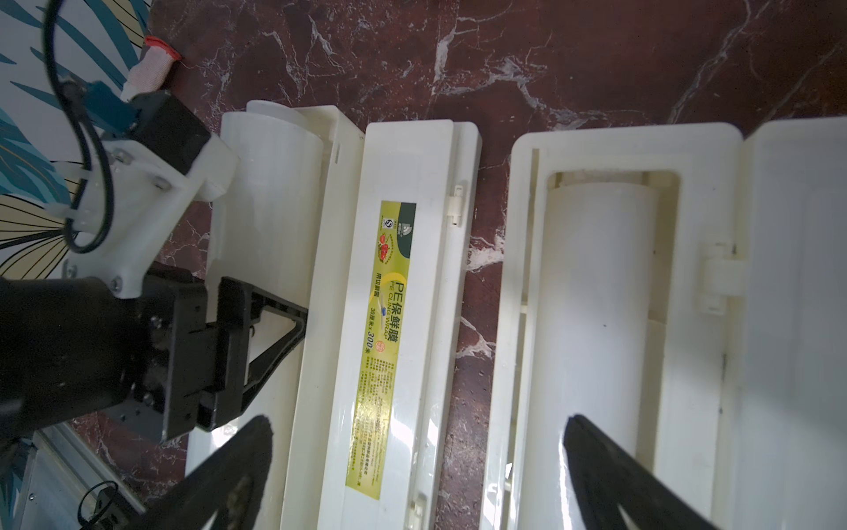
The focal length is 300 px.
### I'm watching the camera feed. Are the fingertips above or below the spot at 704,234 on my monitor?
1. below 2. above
1.

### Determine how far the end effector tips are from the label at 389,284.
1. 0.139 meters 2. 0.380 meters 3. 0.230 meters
1.

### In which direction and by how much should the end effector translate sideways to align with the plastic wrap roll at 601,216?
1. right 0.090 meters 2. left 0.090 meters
1.

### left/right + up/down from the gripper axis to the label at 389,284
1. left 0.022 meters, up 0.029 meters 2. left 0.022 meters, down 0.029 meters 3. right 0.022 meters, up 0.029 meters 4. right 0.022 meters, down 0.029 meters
2.

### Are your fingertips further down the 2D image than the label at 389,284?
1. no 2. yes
2.

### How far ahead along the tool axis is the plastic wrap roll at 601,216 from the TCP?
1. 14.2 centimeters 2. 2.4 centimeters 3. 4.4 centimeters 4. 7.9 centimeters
4.

